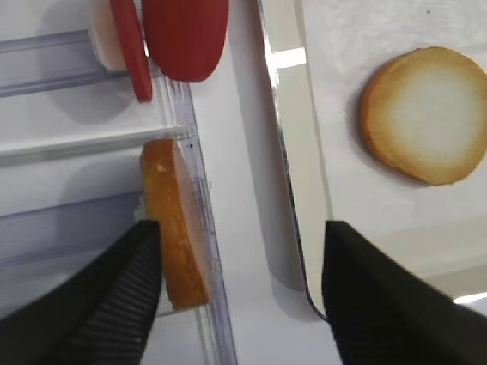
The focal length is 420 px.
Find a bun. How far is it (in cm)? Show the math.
Position in the image: (430, 108)
Opposite edges: (400, 171), (459, 54)
Span in the image = √((459 - 400)² + (171 - 54)²) = 131 px
Physical span ≈ 9.1 cm
Depth = focal length × physical span / span in the image = 420 × 9.1 / 131 = 29.2 cm
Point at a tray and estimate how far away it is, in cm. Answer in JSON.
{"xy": [57, 126], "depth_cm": 28.9}
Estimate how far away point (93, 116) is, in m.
0.291
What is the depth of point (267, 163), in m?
0.307
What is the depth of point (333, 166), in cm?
30.9
